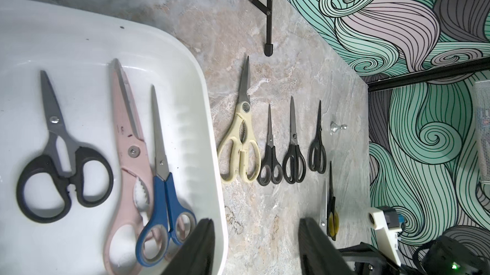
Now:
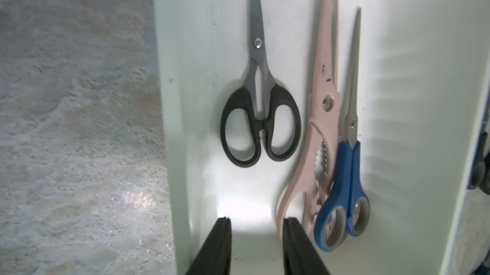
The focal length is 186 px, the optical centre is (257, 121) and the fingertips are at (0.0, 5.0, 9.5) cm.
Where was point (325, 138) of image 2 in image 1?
[139, 177]
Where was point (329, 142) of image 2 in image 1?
[144, 179]
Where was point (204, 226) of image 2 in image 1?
out of view
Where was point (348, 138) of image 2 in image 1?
[159, 172]
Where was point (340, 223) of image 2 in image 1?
[164, 239]
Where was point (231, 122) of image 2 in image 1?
[32, 186]
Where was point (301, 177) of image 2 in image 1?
[119, 213]
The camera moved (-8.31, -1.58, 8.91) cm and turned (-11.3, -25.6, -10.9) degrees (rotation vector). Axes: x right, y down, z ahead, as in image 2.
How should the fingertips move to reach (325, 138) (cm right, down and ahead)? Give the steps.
Match in image 1: (139, 177)
Lens distortion: small
Corrected for the turn = (139, 177) rotated by (11.3, 25.6, 10.9) degrees = (233, 121)
Parallax in x = 233 - 325 = -92 px
Pixels from centre = 233 - 257 = -24 px
Depth = (focal length × move right - pixels from centre × move ahead) / parallax = (186 × (-8.31) - (-24) × 8.91) / (-92) = (-1545.66 - (-213.84)) / (-92) = -1331.82 / (-92) = 14.5 cm
Right of the camera = (x - centre x) × depth / focal length = (325 - 257) × 14.5 / 186 = 5.3 cm
Down from the camera = (y - centre y) × depth / focal length = (138 - 121) × 14.5 / 186 = 1.3 cm
Offset = (right, down, depth) - fingertips = (5.3, 1.3, 14.5) - (0.0, 5.0, 9.5) = (5.3, -3.7, 5.0) cm
Between the fingers? no
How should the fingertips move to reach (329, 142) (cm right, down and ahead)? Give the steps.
Match in image 1: (144, 179)
Lens distortion: small
Corrected for the turn = (144, 179) rotated by (11.3, 25.6, 10.9) degrees = (236, 124)
Parallax in x = 236 - 329 = -93 px
Pixels from centre = 236 - 257 = -21 px
Depth = (focal length × move right - pixels from centre × move ahead) / parallax = (186 × (-8.31) - (-21) × 8.91) / (-93) = (-1545.66 - (-187.11)) / (-93) = -1358.55 / (-93) = 14.6 cm
Right of the camera = (x - centre x) × depth / focal length = (329 - 257) × 14.6 / 186 = 5.7 cm
Down from the camera = (y - centre y) × depth / focal length = (142 - 121) × 14.6 / 186 = 1.6 cm
Offset = (right, down, depth) - fingertips = (5.7, 1.6, 14.6) - (0.0, 5.0, 9.5) = (5.7, -3.4, 5.1) cm
Between the fingers? no
